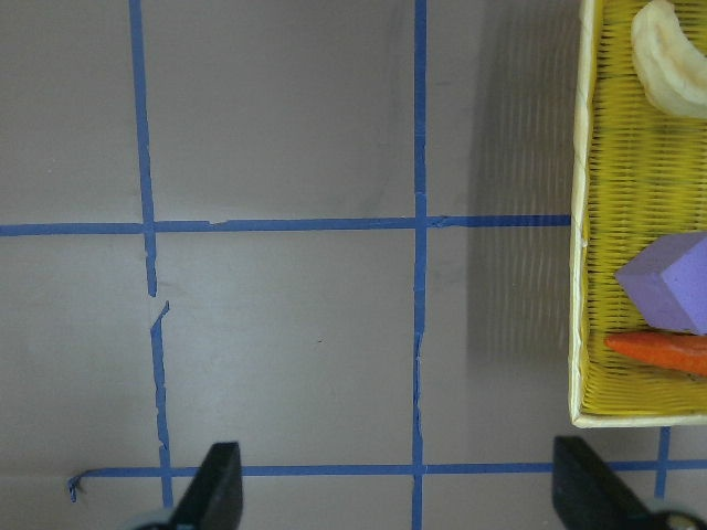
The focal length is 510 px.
<question>Check which of the yellow tray seen at 580,221 and point 157,178 is farther from the camera.</question>
<answer>point 157,178</answer>
<question>At what distance from the camera does point 677,423 appear?</question>
<answer>0.403 meters</answer>
<question>depth from camera for point 456,187</question>
<answer>0.452 meters</answer>
<question>Does the gap between the lens and point 675,215 exceed 1.1 meters? Write 1 for yes and 0 for no.</question>
<answer>0</answer>
<question>Tell me the distance between the camera and point 296,328.</question>
<answer>0.472 meters</answer>
<question>So how far away from us is point 159,318 in this picture?</question>
<answer>0.472 meters</answer>
<question>Say the depth of point 53,322.</question>
<answer>0.473 meters</answer>
<question>Tell me the distance between point 456,187 and point 675,215.</question>
<answer>0.193 meters</answer>
